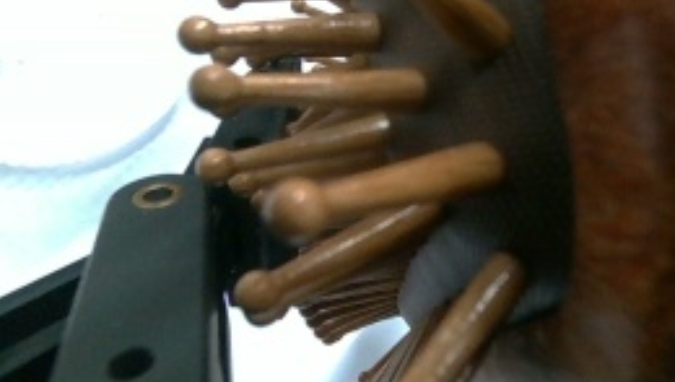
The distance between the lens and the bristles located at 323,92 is 7.8 centimeters.
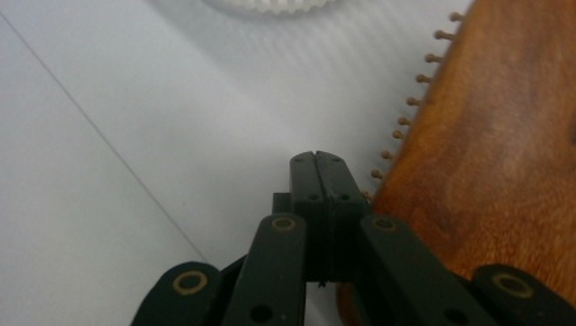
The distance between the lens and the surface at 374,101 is 13.3 centimeters.
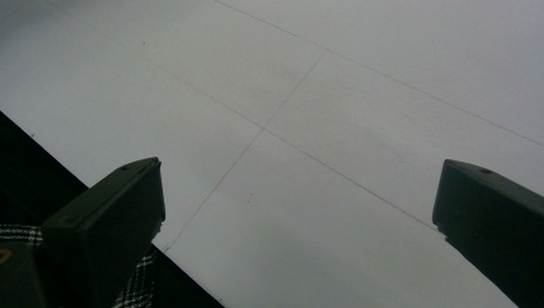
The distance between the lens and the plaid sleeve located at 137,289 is 17.1 centimeters.
